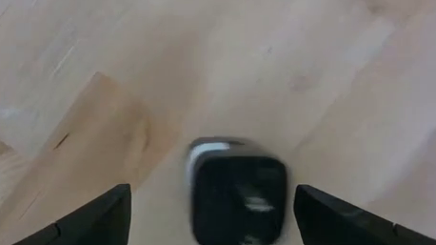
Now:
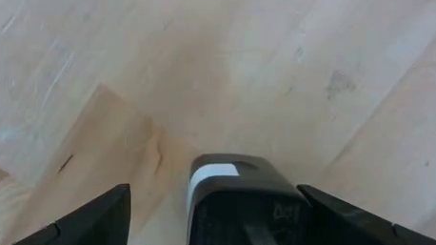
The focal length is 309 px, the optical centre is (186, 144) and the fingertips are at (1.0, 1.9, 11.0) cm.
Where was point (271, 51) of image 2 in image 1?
[245, 52]
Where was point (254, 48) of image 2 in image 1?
[231, 48]
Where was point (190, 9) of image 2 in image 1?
[179, 12]
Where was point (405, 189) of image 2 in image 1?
[360, 170]
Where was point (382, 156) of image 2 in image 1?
[341, 142]
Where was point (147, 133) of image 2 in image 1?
[138, 114]
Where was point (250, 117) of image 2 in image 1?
[227, 105]
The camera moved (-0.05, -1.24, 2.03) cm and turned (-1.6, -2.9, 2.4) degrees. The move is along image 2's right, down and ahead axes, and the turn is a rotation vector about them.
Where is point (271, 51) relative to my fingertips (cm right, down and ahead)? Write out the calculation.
Match in image 1: (245, 52)
Lens distortion: small
With the camera's turn undone = (245, 52) rotated by (1.6, 2.9, -2.4) degrees = (258, 39)
Disparity in x = 258 - 271 = -13 px
Pixels from centre = 258 - 186 = 72 px
Depth = (focal length · move right - pixels from centre · move ahead) / disparity = (309 · (-0.05) - 72 · 2.03) / (-13) = (-15.45 - 146.16) / (-13) = -161.61 / (-13) = 12.4 cm
Right of the camera = (x - centre x) · depth / focal length = (271 - 186) · 12.4 / 309 = 3.4 cm
Down from the camera = (y - centre y) · depth / focal length = (51 - 144) · 12.4 / 309 = -3.7 cm
Offset = (right, down, depth) - fingertips = (3.4, -3.7, 12.4) - (1.0, 1.9, 11.0) = (2.4, -5.6, 1.4) cm
Between the fingers? no
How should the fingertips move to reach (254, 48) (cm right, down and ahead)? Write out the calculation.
Match in image 1: (231, 48)
Lens distortion: small
With the camera's turn undone = (231, 48) rotated by (1.6, 2.9, -2.4) degrees = (243, 35)
Disparity in y = 35 - 48 = -13 px
Pixels from centre = 35 - 144 = -109 px
Depth = (focal length · move down - pixels from centre · move ahead) / disparity = (309 · (-1.24) - (-109) · 2.03) / (-13) = (-383.16 - (-221.27)) / (-13) = -161.89 / (-13) = 12.5 cm
Right of the camera = (x - centre x) · depth / focal length = (254 - 186) · 12.5 / 309 = 2.8 cm
Down from the camera = (y - centre y) · depth / focal length = (48 - 144) · 12.5 / 309 = -3.9 cm
Offset = (right, down, depth) - fingertips = (2.8, -3.9, 12.5) - (1.0, 1.9, 11.0) = (1.8, -5.8, 1.5) cm
Between the fingers? no
